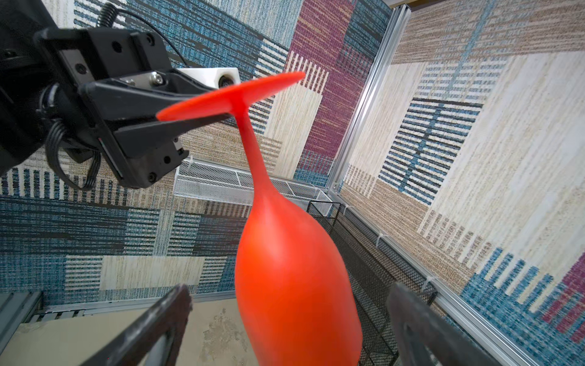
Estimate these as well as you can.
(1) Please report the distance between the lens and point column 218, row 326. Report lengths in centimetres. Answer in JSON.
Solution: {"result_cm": 58.1}
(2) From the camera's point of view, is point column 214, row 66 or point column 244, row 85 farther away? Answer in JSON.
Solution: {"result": "point column 214, row 66"}
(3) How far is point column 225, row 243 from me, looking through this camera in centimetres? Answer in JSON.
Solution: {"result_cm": 67.2}
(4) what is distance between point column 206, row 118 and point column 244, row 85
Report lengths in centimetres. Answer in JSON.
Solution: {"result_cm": 6.2}
